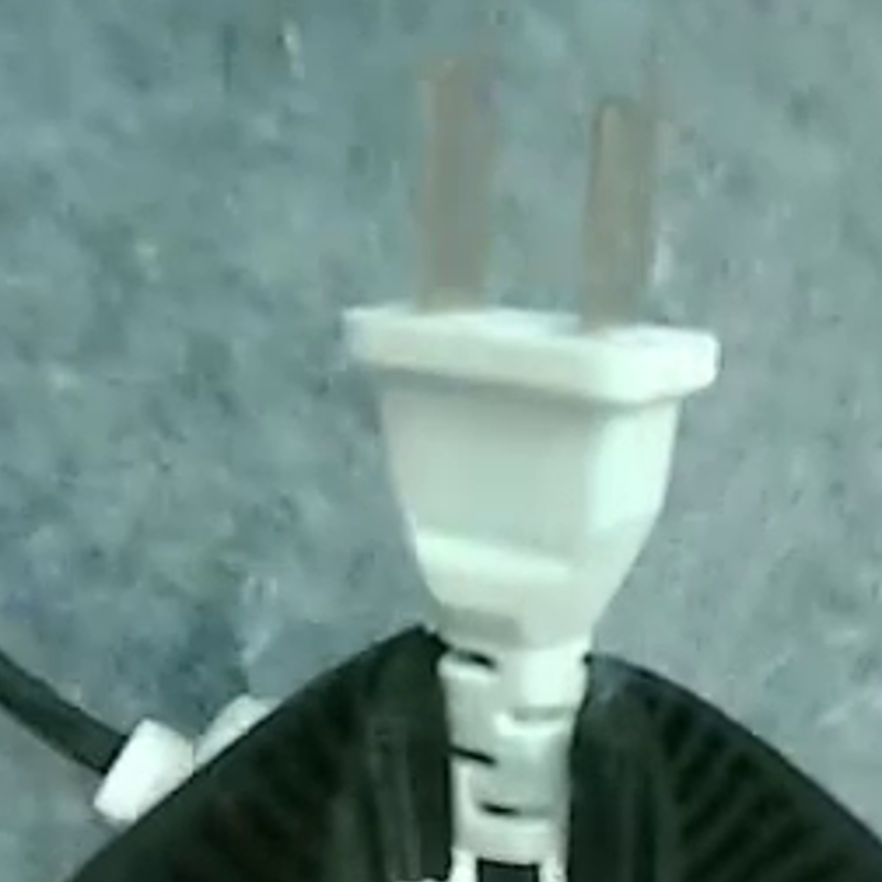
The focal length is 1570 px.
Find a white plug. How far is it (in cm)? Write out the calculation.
Position in the image: (526, 418)
Edge pixels: (383, 425), (660, 513)
Apparent size = √((660 - 383)² + (513 - 425)²) = 291 px
Actual size ≈ 2.0 cm
Depth = focal length · actual size / apparent size = 1570 · 2.0 / 291 = 10.8 cm
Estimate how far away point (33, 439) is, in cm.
19.4
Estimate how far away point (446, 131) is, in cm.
19.5
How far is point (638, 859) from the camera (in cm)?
11.0
